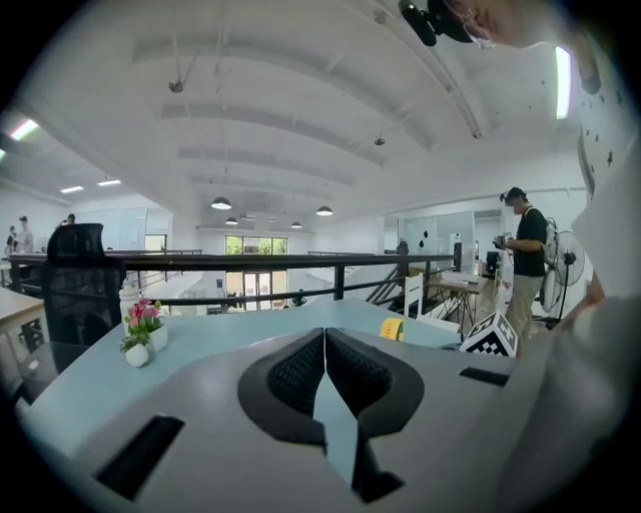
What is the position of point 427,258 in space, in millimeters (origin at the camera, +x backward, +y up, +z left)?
(-1663, -48, -1318)

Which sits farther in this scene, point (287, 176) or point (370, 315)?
point (287, 176)

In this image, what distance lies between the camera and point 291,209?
6.257 meters

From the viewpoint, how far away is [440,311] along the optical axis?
2.062m

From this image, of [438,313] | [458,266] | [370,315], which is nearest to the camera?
[370,315]

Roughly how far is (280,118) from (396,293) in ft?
15.754

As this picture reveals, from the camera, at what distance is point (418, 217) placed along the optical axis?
189.74 inches

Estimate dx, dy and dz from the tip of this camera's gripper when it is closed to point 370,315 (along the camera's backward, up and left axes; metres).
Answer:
(-0.568, -0.239, -0.225)

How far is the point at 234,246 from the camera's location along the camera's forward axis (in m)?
5.623

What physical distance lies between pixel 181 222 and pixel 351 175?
235.55 inches

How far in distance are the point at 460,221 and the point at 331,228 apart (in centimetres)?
473.6

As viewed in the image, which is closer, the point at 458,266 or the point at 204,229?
the point at 458,266

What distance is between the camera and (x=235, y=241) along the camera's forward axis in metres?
5.661

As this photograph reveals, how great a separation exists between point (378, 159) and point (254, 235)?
529.4 cm

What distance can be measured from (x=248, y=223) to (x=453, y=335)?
6.673 meters

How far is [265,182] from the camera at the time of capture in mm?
4730

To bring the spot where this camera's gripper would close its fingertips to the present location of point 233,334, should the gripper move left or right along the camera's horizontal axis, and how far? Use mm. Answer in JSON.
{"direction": "left", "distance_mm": 313}

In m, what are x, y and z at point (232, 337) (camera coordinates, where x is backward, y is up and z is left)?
(-0.432, -0.281, 0.299)

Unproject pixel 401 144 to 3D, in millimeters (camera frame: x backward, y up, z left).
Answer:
(-2993, 2700, -1963)

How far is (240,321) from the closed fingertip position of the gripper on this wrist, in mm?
607

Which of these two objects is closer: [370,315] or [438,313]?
[370,315]

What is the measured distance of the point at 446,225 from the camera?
13.099 feet

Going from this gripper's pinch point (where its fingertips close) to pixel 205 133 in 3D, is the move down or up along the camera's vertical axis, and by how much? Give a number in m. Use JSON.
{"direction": "up", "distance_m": 2.679}

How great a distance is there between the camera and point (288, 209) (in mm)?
6228

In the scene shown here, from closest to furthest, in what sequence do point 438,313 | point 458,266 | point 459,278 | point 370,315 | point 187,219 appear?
point 370,315
point 459,278
point 438,313
point 458,266
point 187,219

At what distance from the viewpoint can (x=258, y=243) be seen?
236.21 inches

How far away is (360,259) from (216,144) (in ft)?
13.801
